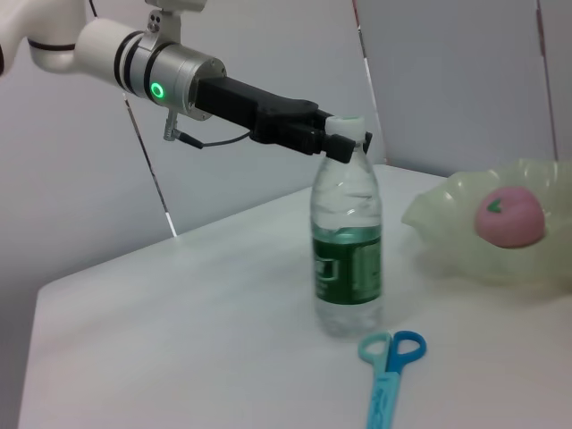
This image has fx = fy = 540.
What is the distance between the camera and the spot at pixel 199,183? No need to be exact. Answer: 897 millimetres
What's the camera's distance to the spot at pixel 439,18? No need to be exact. Answer: 718 millimetres
What's the distance to the spot at pixel 85,349 from the camera position? No need to be exact. Answer: 579 millimetres
Measure how far the spot at pixel 85,349 and the spot at pixel 93,380 are from each other. No need to be exact. Answer: 73 millimetres
Is the separation between the spot at pixel 33,88 and the camera under 400 millimetres? True or false? Answer: false
Is the gap between the camera and the spot at pixel 296,226 smaller than 300 millimetres? True or false? Answer: false
Range to the spot at pixel 119,50? No need to be exact. Answer: 467 millimetres
In this photo, does the spot at pixel 93,380 lie less than 870 millimetres from the point the shot was taken from? True or false? Answer: true
